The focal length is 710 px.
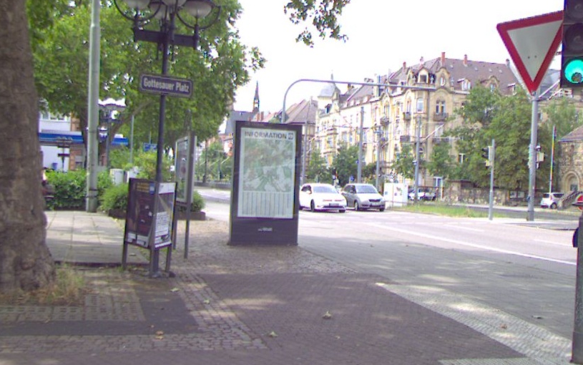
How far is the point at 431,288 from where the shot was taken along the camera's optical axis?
373 inches

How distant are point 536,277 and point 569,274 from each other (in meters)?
1.21

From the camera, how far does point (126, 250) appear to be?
1158 cm

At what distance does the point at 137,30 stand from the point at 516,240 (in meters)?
14.3

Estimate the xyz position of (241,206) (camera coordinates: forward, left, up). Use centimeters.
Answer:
(1409, 100, -47)

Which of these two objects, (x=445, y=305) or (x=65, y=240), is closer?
(x=445, y=305)

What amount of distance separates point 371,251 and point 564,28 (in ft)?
26.4

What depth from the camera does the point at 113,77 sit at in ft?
135

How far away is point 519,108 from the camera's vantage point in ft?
244

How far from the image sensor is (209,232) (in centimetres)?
1633

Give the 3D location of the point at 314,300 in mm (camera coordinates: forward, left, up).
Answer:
(8260, -266, -1328)

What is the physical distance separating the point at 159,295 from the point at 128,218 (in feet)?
6.29

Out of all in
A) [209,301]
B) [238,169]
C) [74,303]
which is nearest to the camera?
[74,303]

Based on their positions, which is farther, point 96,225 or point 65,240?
point 96,225

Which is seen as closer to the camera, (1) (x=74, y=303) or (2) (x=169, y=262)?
(1) (x=74, y=303)

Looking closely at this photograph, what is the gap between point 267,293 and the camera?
28.1 feet

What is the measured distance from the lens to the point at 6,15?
23.7ft

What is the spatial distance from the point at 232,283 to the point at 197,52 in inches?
1616

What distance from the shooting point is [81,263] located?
1000cm

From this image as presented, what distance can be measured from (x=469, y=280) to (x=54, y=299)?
5866 mm

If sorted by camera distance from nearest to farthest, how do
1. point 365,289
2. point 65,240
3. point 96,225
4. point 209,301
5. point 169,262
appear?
1. point 209,301
2. point 365,289
3. point 169,262
4. point 65,240
5. point 96,225

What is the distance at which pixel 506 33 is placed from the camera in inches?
272

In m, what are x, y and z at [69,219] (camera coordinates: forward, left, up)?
(18.15, 5.69, -0.90)
